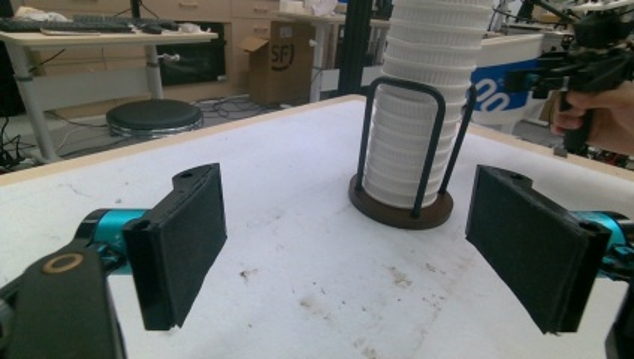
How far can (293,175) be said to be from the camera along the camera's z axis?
0.376 metres

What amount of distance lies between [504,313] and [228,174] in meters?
0.288

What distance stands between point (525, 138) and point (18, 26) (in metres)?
3.133

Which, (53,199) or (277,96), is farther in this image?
(277,96)

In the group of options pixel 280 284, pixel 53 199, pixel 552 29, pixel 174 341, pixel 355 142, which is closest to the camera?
pixel 174 341

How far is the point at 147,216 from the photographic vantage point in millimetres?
69

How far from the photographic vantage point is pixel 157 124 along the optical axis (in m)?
1.067

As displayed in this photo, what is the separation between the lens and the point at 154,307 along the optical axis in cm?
6.8

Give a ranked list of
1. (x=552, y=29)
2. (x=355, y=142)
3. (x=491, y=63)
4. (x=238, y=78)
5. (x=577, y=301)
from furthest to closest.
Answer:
1. (x=238, y=78)
2. (x=552, y=29)
3. (x=355, y=142)
4. (x=491, y=63)
5. (x=577, y=301)

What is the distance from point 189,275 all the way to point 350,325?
0.511 feet

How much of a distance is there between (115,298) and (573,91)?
457 millimetres

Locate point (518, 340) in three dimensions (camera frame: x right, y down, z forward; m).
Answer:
(0.128, 0.103, 0.206)

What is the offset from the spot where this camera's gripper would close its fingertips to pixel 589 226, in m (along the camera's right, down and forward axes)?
(0.045, 0.002, -0.049)

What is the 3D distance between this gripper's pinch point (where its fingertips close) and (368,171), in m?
0.214

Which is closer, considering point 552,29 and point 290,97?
point 552,29

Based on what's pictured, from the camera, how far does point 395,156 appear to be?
29.1 cm

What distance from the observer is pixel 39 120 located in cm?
142.0

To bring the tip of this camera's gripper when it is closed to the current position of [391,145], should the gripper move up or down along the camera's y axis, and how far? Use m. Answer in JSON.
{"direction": "up", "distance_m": 0.037}

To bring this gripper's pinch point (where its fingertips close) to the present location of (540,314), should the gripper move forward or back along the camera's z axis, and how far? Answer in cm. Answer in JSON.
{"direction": "back", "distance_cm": 4.1}

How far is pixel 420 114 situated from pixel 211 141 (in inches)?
11.33

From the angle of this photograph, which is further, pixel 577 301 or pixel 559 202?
pixel 559 202

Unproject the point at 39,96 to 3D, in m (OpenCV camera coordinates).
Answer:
(-1.267, -0.378, 1.470)

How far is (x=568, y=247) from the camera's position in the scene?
0.213ft

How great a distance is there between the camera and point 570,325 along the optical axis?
0.068m

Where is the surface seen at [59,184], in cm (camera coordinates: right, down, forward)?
(-25.5, 0.5, 31.8)

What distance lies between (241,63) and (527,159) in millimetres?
2737

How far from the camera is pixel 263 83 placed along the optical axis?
8.622 feet
